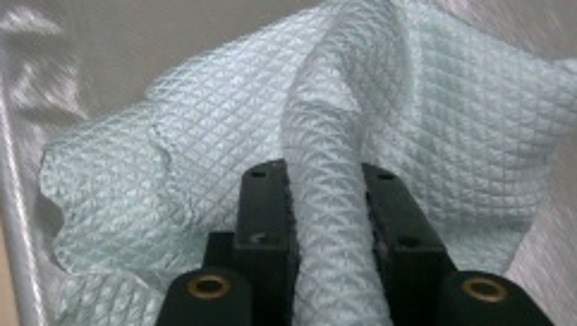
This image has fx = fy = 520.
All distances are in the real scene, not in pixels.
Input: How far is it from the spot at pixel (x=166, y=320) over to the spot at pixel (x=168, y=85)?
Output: around 11.0 centimeters
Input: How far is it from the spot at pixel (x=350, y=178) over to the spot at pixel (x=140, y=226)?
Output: around 8.0 centimeters
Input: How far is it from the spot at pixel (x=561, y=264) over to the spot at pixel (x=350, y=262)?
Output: around 28.0 centimeters
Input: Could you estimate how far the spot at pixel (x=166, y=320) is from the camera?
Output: around 6.5 centimeters
